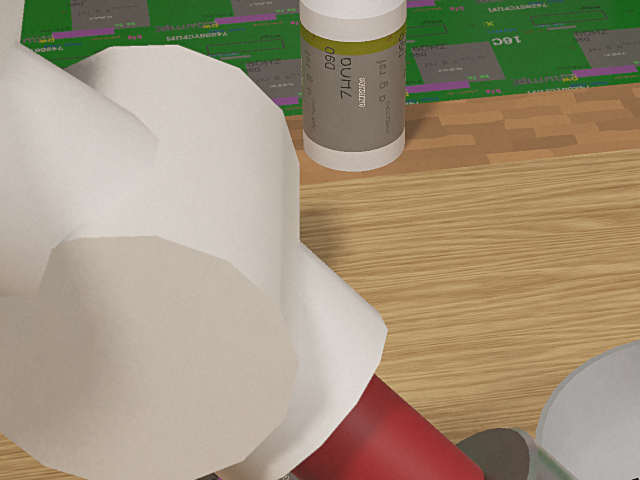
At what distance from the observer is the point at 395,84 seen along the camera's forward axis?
110.2cm

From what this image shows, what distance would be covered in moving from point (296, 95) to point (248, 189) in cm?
195.3

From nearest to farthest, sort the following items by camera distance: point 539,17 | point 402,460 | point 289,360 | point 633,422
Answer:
point 289,360 < point 402,460 < point 633,422 < point 539,17

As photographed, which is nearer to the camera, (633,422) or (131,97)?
(131,97)

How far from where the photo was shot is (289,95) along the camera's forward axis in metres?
2.457

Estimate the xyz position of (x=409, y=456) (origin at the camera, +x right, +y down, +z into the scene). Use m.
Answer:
(0.028, 0.068, 0.552)

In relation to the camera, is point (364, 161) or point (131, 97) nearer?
point (131, 97)

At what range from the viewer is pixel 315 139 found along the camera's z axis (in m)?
1.125

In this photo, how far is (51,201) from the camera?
0.468 meters

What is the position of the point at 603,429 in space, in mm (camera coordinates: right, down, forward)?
(139, 93, 854)

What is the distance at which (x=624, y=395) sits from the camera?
84.8cm

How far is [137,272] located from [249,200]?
0.047 m

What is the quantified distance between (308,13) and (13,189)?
2.075 feet

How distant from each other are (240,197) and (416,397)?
0.460m

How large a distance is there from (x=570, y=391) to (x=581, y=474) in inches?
2.49

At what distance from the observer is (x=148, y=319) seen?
0.488 meters

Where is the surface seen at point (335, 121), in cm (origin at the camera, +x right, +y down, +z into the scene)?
(1.0, -7.5, 110.6)

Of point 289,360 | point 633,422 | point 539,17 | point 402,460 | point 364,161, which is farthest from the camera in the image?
point 539,17

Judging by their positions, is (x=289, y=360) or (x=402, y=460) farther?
(x=402, y=460)

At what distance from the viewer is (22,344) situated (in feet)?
1.617

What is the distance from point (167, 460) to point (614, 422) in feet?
1.269

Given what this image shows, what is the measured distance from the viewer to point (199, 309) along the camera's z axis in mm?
486

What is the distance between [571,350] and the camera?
38.50 inches
